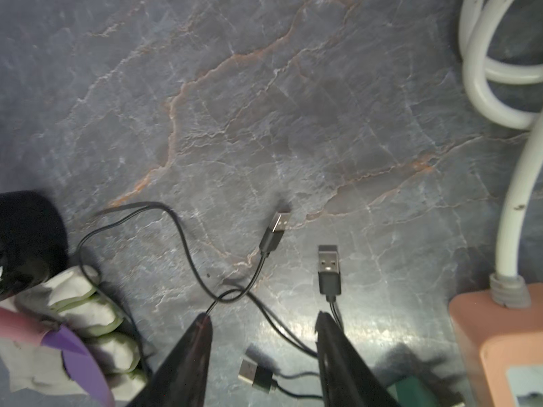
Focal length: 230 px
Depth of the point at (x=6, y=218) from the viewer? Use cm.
18.7 centimeters
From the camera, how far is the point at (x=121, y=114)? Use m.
0.178 meters
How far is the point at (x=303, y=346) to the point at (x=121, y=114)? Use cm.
21.9 centimeters
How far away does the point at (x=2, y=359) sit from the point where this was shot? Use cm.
29.2 centimeters
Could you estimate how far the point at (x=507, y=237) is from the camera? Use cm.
11.5 centimeters
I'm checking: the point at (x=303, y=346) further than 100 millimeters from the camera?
yes
